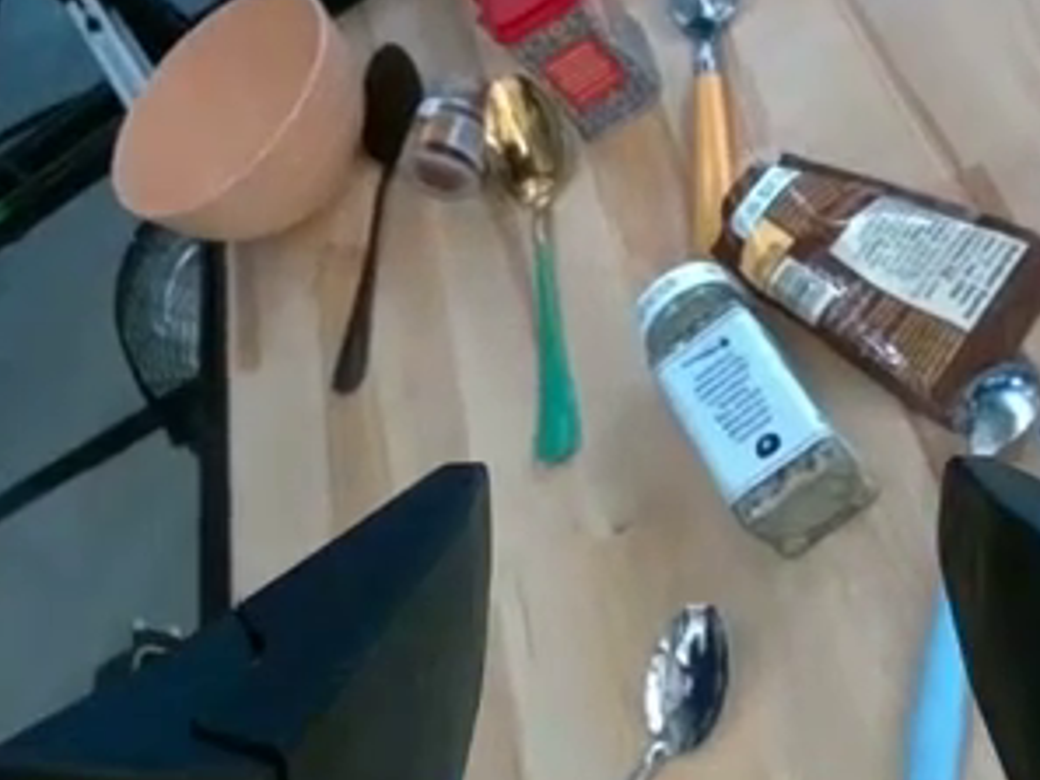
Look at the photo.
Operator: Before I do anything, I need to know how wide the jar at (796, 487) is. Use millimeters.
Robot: 42
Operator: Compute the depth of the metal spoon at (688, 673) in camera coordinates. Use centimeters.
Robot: 38
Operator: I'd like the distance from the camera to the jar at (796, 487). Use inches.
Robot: 15
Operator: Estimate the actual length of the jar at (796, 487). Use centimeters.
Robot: 11
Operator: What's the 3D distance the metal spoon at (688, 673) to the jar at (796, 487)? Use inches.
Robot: 3
